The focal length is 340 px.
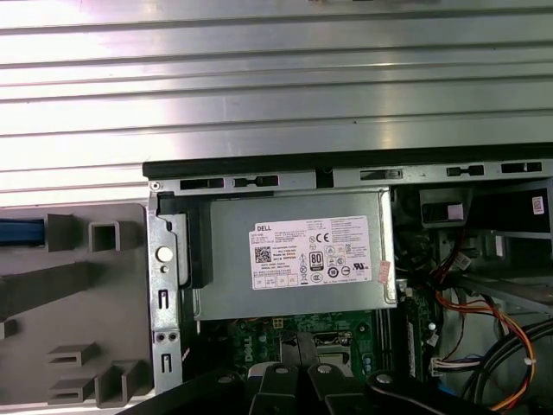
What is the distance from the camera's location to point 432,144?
1.263 feet

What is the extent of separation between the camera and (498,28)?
0.392 metres

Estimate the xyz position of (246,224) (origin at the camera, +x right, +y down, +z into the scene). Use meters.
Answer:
(-0.019, 0.008, 0.219)

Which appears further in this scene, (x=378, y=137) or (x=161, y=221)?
(x=378, y=137)

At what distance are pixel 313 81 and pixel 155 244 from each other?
27.2cm

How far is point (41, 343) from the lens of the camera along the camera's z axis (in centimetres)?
36.1

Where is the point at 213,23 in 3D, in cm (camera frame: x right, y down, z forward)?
(-7.2, -21.3, 38.5)

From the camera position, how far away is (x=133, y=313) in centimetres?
36.6

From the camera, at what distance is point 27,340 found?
361mm

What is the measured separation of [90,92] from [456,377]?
0.494 m

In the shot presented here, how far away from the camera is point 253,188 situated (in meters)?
0.211

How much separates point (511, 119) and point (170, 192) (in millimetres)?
390

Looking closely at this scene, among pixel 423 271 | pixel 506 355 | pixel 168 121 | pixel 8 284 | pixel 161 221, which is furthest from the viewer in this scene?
pixel 168 121

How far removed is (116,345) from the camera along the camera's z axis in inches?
14.32

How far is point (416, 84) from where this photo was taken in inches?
15.28

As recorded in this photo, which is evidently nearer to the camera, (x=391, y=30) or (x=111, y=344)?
(x=111, y=344)

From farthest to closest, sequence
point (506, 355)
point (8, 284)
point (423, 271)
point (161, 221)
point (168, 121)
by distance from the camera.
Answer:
point (168, 121), point (423, 271), point (506, 355), point (8, 284), point (161, 221)

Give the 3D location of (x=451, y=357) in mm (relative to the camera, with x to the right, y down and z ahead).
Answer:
(183, 153, 354)

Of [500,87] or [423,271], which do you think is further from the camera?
[500,87]

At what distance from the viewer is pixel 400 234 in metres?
0.371

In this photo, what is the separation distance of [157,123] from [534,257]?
1.444 feet

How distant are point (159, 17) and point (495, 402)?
0.565 metres

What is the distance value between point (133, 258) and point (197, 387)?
0.993ft
